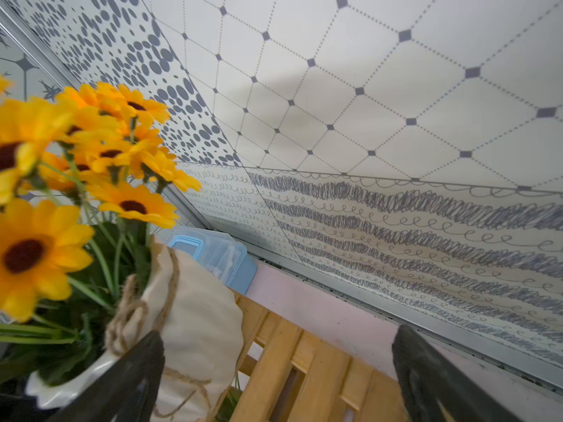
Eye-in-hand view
line length the spot at 281,44 to the spot at 123,50 (centimetres)	26.9
camera range to the spot at 168,104 (centimetres)	36.1
the spot at 123,50 z distance from camera (centimetres)	32.0
the spot at 514,142 camera depth (centimetres)	15.5
line length the spot at 469,370 to the spot at 461,153 (centimetres)	29.6
distance the spot at 397,190 to the spot at 514,142 (centimetres)	9.1
far object the spot at 281,44 vs the spot at 397,190	spot at 397,190
